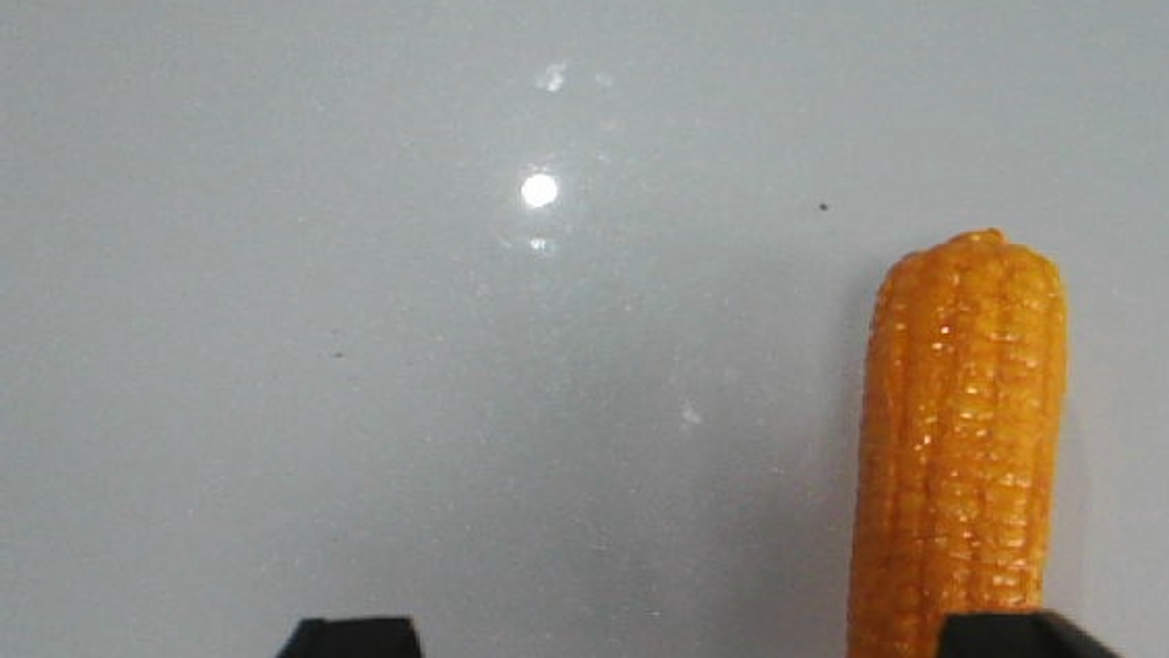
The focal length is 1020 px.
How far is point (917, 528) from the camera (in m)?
0.216
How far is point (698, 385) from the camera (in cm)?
27.2
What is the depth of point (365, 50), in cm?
31.5
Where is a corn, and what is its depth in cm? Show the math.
Location: (967, 344)
Edge pixels: (855, 531), (1046, 552)
Apparent size = sqrt((1046 - 855)^2 + (552 - 531)^2) = 192 px
Physical size ≈ 4.0 cm
Distance from the camera = focal length * physical size / apparent size = 1020 * 4.0 / 192 = 21.2 cm
